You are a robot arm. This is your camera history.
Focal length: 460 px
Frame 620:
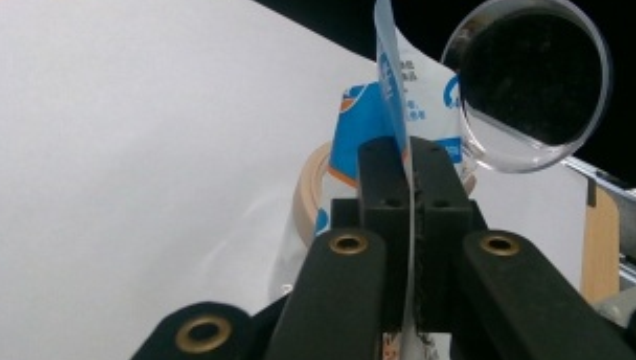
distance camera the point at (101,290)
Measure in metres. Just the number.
0.247
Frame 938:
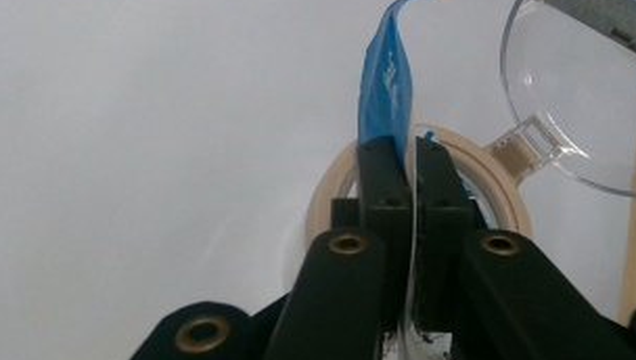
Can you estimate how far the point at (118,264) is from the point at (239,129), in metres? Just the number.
0.089
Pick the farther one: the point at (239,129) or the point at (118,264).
point at (239,129)
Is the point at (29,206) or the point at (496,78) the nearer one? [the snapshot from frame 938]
point at (29,206)
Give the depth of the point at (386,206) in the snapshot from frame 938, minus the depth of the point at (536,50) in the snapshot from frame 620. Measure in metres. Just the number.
-0.110
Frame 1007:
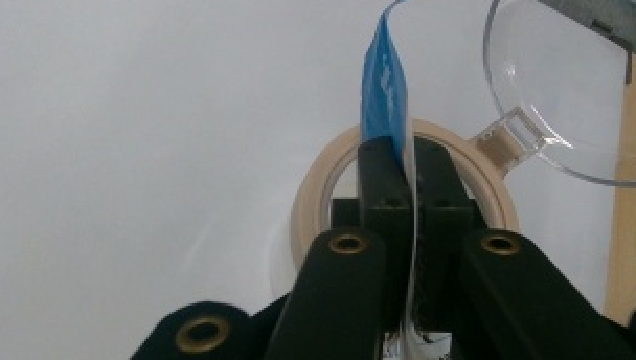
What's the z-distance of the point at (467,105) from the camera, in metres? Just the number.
0.286
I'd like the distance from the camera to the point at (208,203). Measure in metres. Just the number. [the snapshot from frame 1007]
0.233
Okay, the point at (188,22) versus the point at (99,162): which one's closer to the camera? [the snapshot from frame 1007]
point at (99,162)
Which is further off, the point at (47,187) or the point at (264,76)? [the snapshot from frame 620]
point at (264,76)
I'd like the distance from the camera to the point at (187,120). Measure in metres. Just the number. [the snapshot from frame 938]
0.248
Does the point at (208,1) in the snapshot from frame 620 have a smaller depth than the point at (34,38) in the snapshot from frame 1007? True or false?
false
